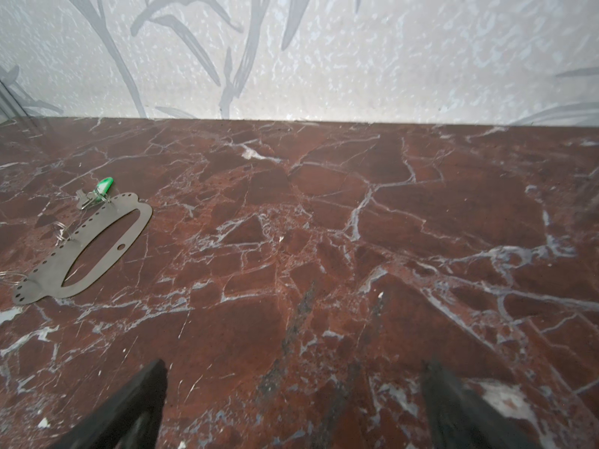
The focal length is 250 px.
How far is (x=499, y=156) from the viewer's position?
307 mm

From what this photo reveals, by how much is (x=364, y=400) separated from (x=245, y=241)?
15.9 centimetres

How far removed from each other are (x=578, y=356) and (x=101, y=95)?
794mm

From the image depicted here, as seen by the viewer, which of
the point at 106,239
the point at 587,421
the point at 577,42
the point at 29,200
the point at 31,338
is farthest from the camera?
the point at 29,200

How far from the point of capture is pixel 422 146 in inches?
13.21

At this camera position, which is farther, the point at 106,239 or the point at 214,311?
the point at 106,239

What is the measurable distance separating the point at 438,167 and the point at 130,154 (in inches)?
17.66

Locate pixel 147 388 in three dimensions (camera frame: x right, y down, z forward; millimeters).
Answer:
(-49, 49, 79)

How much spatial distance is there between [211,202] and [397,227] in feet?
0.680

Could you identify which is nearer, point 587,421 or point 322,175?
point 587,421

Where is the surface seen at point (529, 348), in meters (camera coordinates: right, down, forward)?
(0.149, 0.075, 0.169)

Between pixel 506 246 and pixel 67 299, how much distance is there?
1.286ft

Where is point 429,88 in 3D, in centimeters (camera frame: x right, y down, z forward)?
(19.1, -18.7, 38.0)

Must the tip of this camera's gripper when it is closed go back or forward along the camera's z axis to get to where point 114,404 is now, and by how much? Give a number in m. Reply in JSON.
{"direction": "back", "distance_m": 0.025}

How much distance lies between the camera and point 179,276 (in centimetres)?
23.0

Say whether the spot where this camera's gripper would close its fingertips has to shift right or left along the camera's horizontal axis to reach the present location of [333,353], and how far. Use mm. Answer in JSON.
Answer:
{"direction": "right", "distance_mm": 28}

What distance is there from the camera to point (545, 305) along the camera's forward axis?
18.7 centimetres

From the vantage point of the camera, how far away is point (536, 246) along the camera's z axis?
8.67 inches

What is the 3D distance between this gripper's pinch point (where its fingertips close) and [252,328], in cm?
10.5

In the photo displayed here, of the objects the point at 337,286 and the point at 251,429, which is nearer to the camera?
the point at 251,429

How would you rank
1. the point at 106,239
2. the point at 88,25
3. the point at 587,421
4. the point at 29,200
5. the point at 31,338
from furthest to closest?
the point at 88,25 > the point at 29,200 > the point at 106,239 > the point at 31,338 > the point at 587,421

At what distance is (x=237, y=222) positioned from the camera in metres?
0.271

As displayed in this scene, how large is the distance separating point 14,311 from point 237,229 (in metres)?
0.211

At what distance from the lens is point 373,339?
180 mm

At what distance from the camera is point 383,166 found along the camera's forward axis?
316 mm

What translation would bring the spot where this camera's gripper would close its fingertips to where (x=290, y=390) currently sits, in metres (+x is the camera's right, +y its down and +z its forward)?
(-0.002, 0.049, 0.068)

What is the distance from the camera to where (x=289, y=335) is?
0.610 ft
